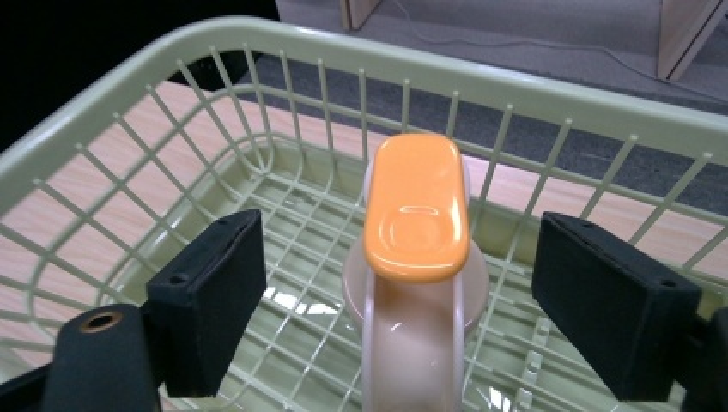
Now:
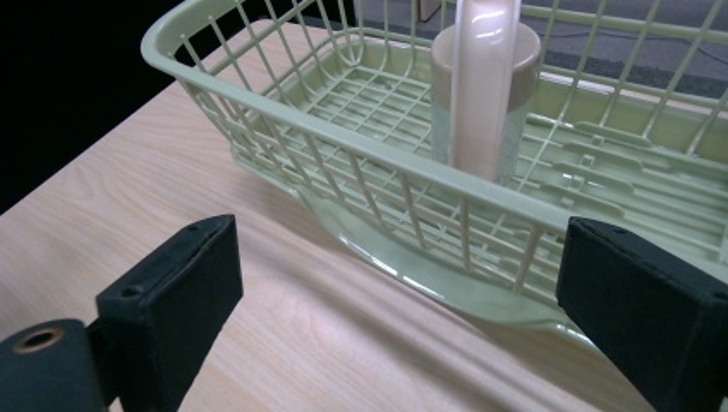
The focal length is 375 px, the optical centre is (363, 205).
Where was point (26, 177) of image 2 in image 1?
out of view
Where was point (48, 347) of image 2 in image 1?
on the gripper
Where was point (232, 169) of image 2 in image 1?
hidden
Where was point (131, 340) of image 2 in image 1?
on the gripper
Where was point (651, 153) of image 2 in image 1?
hidden
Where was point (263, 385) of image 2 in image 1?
out of view
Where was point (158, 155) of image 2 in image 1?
[15, 298]
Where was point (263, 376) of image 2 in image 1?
out of view
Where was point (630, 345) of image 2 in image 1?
on the gripper
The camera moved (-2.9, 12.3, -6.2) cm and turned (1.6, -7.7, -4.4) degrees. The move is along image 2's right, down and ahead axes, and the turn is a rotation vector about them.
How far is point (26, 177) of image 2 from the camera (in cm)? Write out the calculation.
Match in image 1: out of view, so can't triangulate
Estimated depth ≈ 115.9 cm
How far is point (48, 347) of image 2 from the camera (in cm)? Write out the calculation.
Match in image 1: it moves with the camera, so can't triangulate
Estimated depth ≈ 5.4 cm
